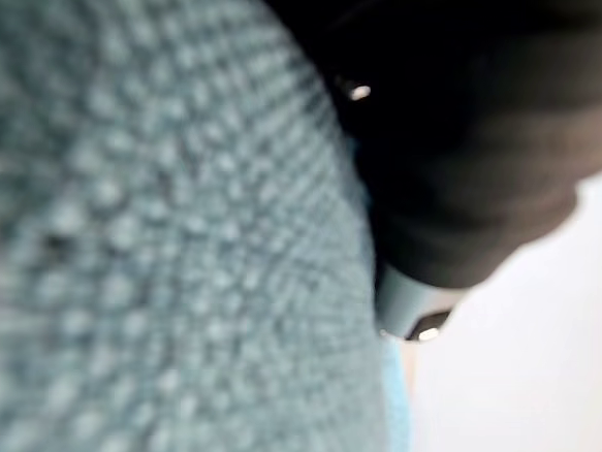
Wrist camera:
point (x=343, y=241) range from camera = 4.9 cm
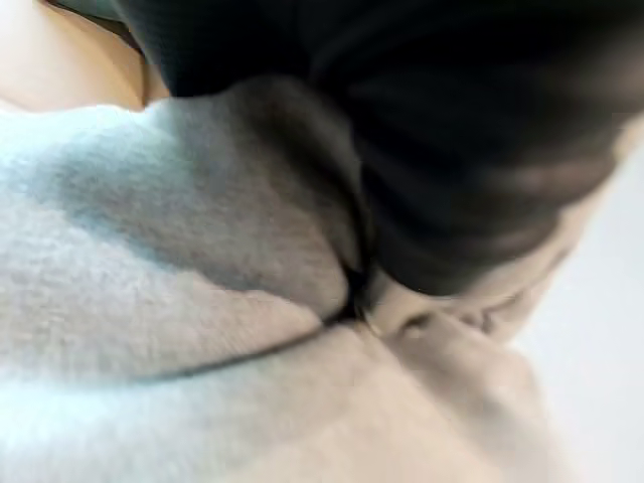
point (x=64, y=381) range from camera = 6.0 cm
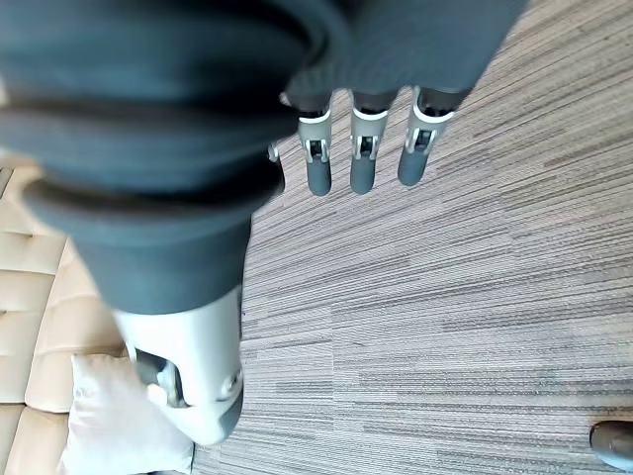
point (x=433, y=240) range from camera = 71.9 cm
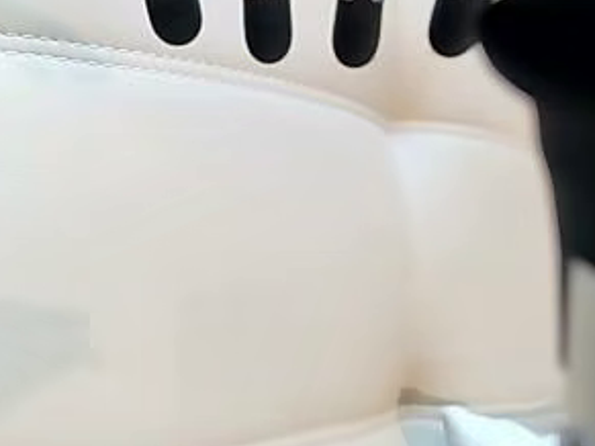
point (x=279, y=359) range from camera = 33.5 cm
